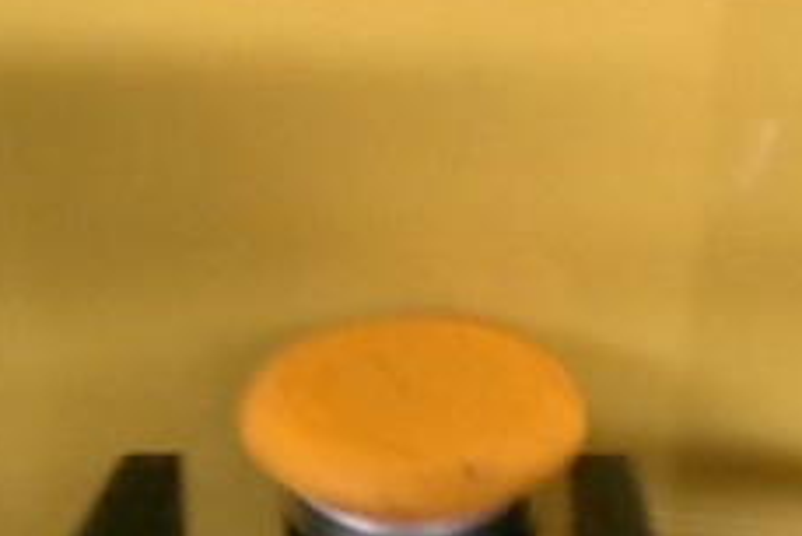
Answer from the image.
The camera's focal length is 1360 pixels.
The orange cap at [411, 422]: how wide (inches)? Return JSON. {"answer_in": 1.5}
